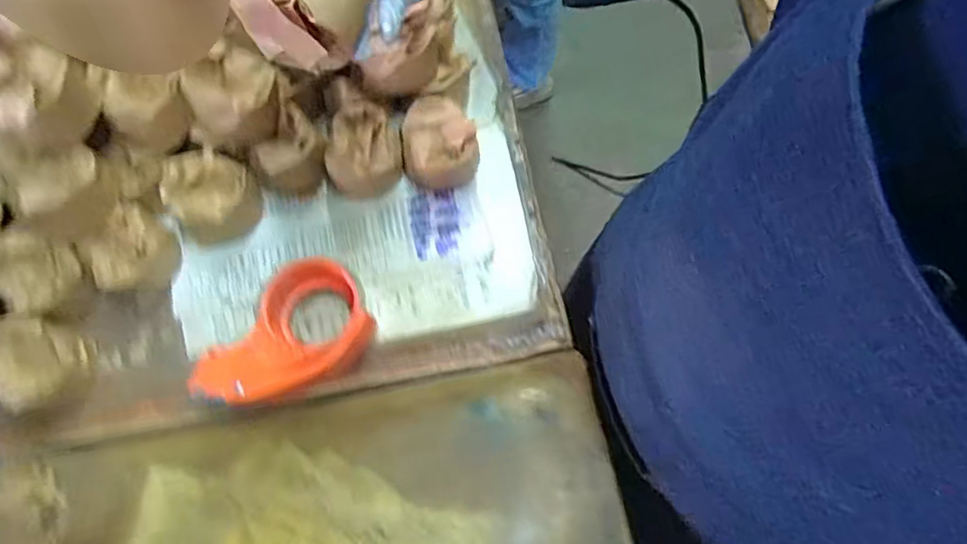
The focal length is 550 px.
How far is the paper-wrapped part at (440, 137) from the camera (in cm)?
53.9
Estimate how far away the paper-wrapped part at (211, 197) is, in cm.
51.6
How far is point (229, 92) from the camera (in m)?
0.47
